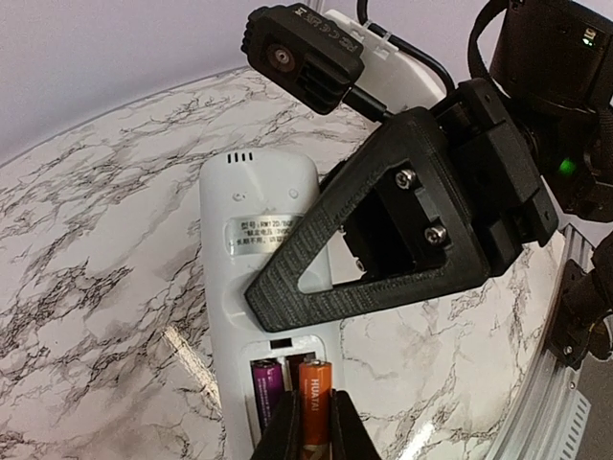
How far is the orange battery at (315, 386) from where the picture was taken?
90 millimeters
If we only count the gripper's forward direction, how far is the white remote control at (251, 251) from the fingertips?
26 millimeters
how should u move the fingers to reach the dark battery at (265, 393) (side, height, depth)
left by 16 millimeters / up by 3 millimeters / forward by 2 millimeters
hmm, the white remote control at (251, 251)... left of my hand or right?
left
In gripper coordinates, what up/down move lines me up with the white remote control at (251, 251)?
up by 42 millimeters
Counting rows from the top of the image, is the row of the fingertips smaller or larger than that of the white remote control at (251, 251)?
larger
